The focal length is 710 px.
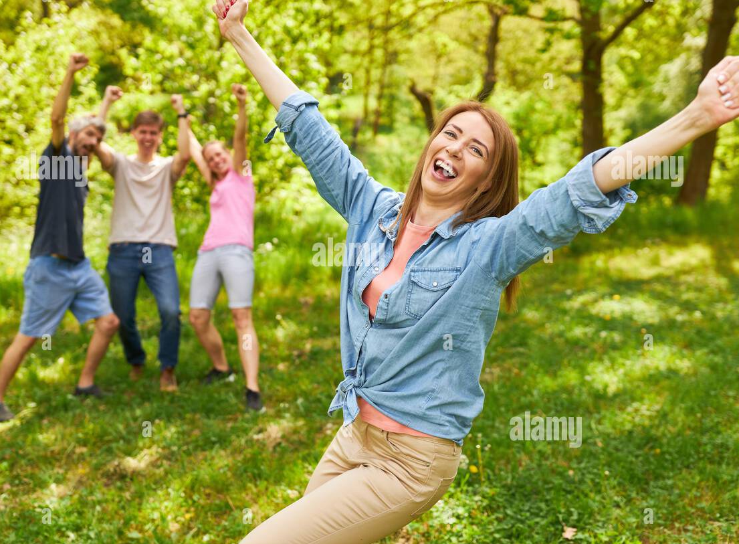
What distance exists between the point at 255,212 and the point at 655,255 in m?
5.85

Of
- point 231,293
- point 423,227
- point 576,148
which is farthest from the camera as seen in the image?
point 576,148

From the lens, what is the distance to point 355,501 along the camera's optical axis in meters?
2.11

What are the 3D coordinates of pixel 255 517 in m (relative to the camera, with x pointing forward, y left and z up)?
(4.09, 0.66, -1.42)

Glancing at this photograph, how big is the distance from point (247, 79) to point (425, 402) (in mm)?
9119

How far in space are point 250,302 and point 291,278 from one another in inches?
114

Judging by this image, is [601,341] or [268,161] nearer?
[601,341]

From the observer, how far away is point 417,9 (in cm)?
1336

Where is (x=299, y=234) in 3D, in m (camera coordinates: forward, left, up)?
(9.93, 0.98, 0.52)

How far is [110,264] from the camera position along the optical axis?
5.97m

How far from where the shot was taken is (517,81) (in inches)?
1163

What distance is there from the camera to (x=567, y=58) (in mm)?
20875

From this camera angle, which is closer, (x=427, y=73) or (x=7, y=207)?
(x=7, y=207)

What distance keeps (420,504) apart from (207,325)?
4111 mm

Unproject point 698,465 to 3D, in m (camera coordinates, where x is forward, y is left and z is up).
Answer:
(4.60, -2.10, -1.24)

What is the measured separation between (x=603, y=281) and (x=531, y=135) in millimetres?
4675

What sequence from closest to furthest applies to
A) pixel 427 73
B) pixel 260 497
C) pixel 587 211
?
1. pixel 587 211
2. pixel 260 497
3. pixel 427 73

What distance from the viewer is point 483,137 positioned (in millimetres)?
2269

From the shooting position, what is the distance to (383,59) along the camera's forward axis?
24.2m

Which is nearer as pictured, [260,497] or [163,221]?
[260,497]

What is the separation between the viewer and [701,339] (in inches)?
274

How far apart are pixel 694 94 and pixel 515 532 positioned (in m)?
16.3

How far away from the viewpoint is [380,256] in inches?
92.5
